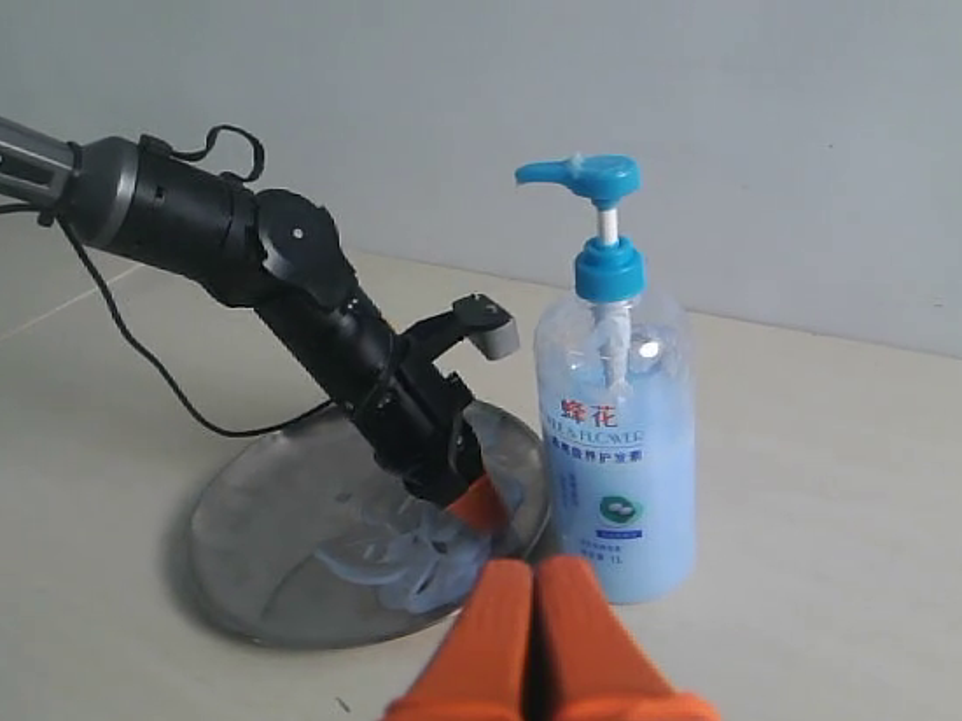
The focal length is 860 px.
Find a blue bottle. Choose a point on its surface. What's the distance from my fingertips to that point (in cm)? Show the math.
Where the fingertips would meet: pixel (534, 631), depth ≈ 12.0 cm
Blue bottle: pixel (613, 342), depth ≈ 43.9 cm
Forward = object depth - fingertip depth = 43.9 - 12.0 = 31.9 cm
Right of the fingertips ≈ 4.4 cm
Down from the fingertips ≈ -5.8 cm
Distance = √(forward² + right² + down²) = √(31.9² + 4.4² + (-5.8)²) = 32.7 cm
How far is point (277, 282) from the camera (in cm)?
45.7
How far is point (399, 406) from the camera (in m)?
0.50
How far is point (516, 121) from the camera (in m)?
0.79
